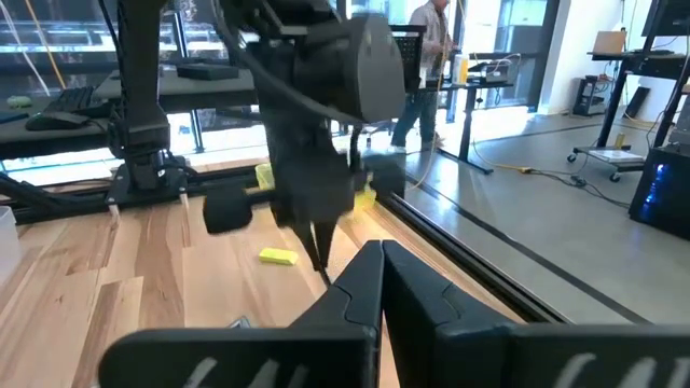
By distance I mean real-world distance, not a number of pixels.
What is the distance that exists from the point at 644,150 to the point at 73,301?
420.3 centimetres

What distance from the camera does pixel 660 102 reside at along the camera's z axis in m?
3.558

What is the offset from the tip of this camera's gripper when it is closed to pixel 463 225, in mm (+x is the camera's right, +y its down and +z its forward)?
(706, 185, 2156)

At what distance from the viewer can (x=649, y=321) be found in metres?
1.506

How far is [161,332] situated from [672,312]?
2173mm

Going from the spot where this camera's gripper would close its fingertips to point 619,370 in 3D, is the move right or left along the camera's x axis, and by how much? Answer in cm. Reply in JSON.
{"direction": "right", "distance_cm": 1.7}

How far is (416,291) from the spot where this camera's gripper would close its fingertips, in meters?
0.038

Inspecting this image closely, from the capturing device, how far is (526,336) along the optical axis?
3.5cm

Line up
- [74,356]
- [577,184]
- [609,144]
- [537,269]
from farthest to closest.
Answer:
[609,144], [577,184], [537,269], [74,356]

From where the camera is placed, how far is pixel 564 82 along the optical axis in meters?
4.903

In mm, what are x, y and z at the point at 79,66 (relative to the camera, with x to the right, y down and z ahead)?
(-2057, -964, 2604)

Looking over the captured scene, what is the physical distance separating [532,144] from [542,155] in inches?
13.62

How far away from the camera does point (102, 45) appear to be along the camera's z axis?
2639 mm

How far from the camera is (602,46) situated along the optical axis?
2913 mm

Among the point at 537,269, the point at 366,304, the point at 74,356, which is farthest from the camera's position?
the point at 537,269

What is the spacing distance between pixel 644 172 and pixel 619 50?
1.223 m

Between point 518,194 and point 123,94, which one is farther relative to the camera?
point 518,194

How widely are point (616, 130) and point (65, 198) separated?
4.529 metres

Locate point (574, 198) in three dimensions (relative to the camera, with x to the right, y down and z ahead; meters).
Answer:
(1.681, 0.035, 2.633)

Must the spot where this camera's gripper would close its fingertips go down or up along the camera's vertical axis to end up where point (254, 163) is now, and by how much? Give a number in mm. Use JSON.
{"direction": "up", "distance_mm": 85}

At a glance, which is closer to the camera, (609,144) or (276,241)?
(276,241)

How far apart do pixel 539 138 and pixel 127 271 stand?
4520mm

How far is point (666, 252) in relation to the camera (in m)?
1.983

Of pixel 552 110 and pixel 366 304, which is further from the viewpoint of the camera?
pixel 552 110

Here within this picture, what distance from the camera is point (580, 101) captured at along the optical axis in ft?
16.456

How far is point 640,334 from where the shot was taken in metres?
0.035

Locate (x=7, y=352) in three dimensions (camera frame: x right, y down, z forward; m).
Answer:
(-0.318, 0.146, 0.321)
